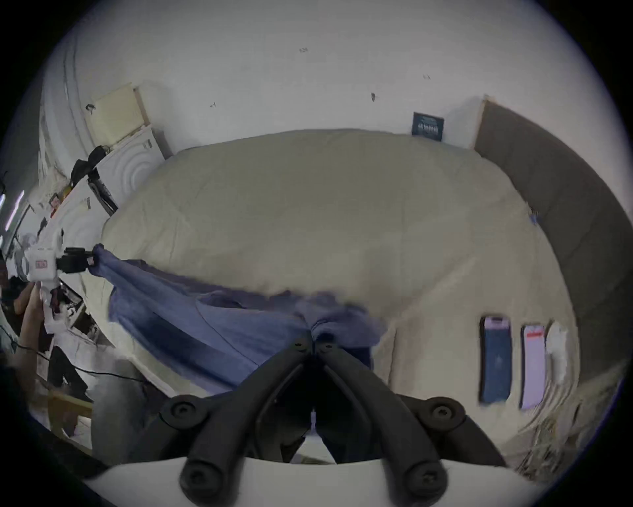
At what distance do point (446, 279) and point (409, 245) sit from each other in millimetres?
93

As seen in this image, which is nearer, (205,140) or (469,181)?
(469,181)

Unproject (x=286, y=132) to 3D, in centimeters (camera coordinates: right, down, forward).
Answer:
(-17.1, -67.6, 89.6)

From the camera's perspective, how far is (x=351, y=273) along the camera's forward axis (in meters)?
0.306

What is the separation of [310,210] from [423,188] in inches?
11.97

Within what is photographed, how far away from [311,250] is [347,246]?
67mm

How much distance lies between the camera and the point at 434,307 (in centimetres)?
25.1

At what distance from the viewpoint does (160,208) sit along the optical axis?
52.9 centimetres

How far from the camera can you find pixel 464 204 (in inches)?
14.55

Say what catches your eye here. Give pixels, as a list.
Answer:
- shirt [192,319]
- grey headboard [565,220]

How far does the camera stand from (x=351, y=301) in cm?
27.8

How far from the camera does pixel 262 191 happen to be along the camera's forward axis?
0.483m

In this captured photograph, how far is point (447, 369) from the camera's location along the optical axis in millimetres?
193

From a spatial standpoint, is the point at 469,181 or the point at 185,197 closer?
the point at 469,181

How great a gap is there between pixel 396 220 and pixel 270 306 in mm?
297

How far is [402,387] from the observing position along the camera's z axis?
0.194m

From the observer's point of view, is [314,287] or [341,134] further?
[341,134]

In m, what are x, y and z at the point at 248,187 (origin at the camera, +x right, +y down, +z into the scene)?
(-0.200, -0.196, 0.507)
